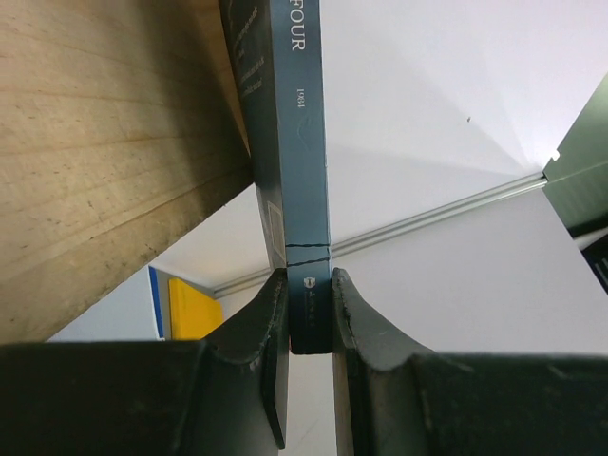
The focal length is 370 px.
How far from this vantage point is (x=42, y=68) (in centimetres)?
9.2

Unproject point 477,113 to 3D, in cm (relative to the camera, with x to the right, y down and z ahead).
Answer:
(29.0, -19.8, 63.5)

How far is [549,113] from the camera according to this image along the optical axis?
0.694 metres

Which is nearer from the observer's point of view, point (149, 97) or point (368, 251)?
point (149, 97)

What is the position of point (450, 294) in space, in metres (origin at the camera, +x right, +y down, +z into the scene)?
(0.356, 0.164, 0.927)

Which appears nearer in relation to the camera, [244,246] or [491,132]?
[491,132]

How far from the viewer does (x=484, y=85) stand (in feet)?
1.861

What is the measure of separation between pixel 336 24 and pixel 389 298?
2.338 ft

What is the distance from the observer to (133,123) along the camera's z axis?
124mm

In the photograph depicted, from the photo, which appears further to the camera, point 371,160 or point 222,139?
point 371,160

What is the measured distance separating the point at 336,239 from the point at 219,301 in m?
0.391

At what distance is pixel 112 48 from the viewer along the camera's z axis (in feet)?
0.406

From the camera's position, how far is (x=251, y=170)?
0.769 feet

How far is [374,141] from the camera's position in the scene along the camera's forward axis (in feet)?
2.075

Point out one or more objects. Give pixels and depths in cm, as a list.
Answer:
- dark blue book (295,142): 11.1 cm

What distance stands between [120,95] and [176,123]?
33 millimetres

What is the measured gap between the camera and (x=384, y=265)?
39.25 inches

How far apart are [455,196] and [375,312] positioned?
93.0cm
